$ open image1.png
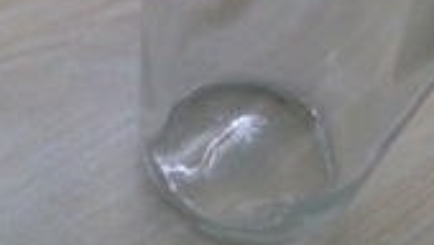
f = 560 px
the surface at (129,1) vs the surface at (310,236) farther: the surface at (129,1)
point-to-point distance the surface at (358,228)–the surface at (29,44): 12 cm
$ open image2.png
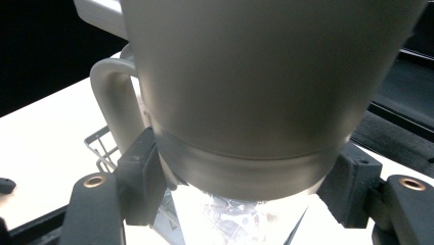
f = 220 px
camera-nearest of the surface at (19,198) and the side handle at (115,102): the side handle at (115,102)
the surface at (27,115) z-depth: 42 cm
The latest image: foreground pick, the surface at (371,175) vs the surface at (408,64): the surface at (371,175)
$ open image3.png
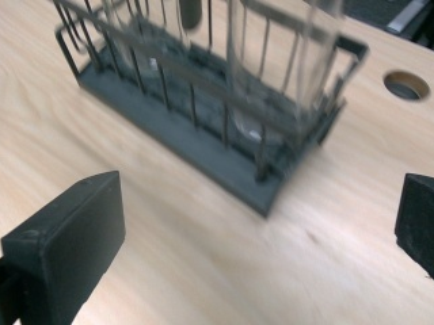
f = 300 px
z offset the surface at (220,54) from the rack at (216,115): 6 cm
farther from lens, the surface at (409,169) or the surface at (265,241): the surface at (409,169)
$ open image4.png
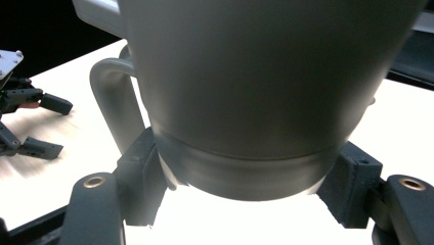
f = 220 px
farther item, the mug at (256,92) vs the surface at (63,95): the surface at (63,95)
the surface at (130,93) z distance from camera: 9 cm
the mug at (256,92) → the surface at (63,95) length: 46 cm
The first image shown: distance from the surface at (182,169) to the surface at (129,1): 8 cm
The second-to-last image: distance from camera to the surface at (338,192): 23 cm
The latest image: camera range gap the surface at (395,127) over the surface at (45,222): 26 cm
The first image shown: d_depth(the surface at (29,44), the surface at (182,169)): 3 cm
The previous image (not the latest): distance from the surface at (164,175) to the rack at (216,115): 7 cm
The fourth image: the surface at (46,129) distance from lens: 34 cm
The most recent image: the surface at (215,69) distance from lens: 4 cm
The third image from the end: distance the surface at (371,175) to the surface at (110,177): 8 cm
